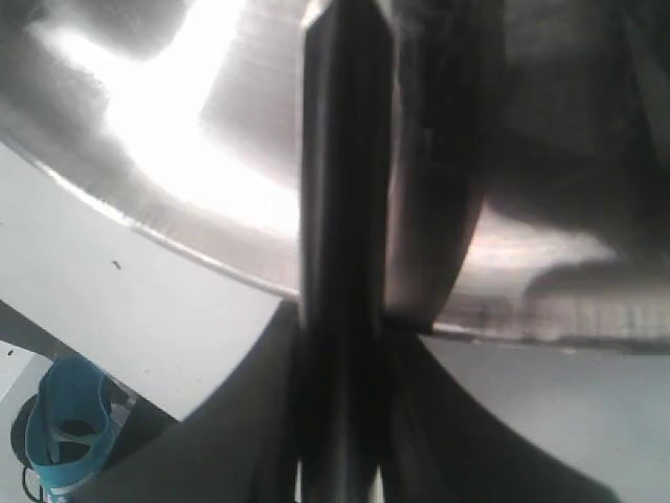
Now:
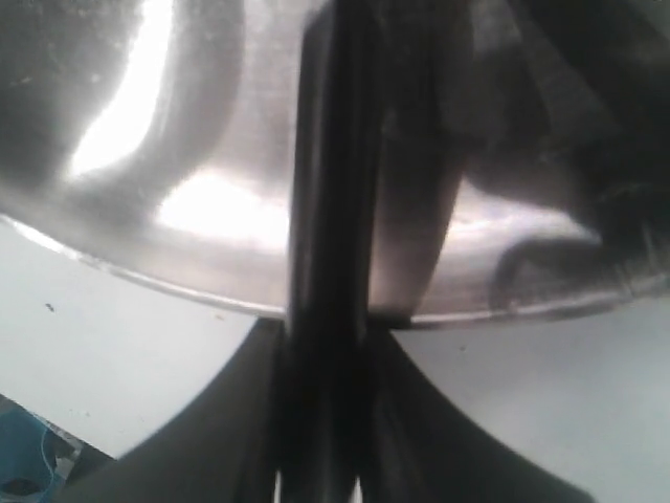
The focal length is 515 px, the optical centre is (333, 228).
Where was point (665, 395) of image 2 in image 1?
out of view
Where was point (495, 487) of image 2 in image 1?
on the gripper
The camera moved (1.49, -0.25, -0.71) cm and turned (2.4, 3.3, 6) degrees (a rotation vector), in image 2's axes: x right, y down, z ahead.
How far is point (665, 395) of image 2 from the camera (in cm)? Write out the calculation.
In image 1: out of view, so can't triangulate
Estimated depth ≈ 11.0 cm
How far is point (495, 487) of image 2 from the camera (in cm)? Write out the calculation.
In image 1: it moves with the camera, so can't triangulate
Estimated depth ≈ 5.7 cm
